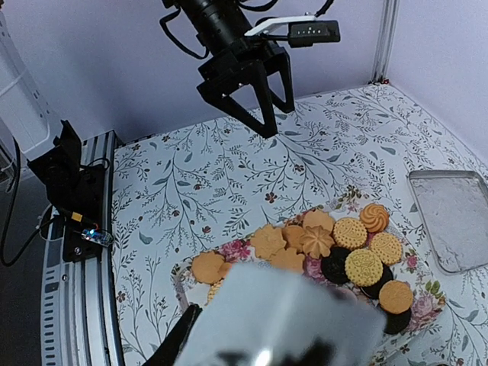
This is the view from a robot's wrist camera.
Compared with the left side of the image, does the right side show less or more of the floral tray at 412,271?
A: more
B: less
A
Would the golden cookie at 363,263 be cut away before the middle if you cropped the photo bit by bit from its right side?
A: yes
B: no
A
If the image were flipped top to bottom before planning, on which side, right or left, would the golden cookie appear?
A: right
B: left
A
